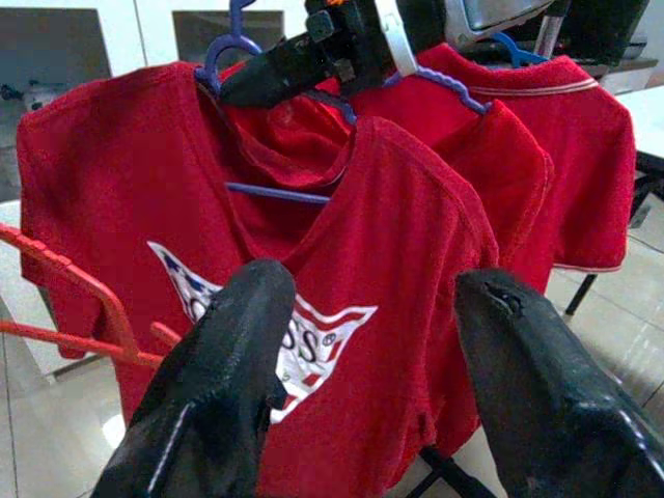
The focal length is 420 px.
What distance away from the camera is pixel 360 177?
287mm

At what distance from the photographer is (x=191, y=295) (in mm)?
359

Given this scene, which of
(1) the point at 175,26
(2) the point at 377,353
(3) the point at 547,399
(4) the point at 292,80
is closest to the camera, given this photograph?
(3) the point at 547,399

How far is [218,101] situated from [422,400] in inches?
11.63

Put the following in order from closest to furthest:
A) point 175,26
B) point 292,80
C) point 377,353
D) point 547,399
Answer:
point 547,399 < point 292,80 < point 377,353 < point 175,26

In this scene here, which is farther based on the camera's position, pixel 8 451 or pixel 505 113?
pixel 8 451

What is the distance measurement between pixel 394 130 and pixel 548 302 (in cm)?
20.9

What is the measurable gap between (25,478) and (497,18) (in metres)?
1.198

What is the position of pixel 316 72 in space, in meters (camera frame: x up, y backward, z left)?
(0.102, -0.245, 0.012)

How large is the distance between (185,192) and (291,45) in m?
0.129

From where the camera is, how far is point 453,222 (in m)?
0.288

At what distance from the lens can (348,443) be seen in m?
0.440

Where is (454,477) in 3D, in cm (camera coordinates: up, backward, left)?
(-50.5, -92.1, -25.7)

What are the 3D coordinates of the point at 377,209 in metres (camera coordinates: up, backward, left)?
(0.027, -0.299, -0.028)

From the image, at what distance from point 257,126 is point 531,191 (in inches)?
8.49

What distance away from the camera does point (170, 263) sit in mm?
349

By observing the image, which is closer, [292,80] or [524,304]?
[524,304]

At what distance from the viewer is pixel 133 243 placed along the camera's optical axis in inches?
13.69

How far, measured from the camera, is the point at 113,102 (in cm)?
28.2

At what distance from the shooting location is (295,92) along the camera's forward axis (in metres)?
0.255

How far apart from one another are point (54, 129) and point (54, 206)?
0.066 metres

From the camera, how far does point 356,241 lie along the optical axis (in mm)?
311

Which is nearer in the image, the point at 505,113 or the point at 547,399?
the point at 547,399
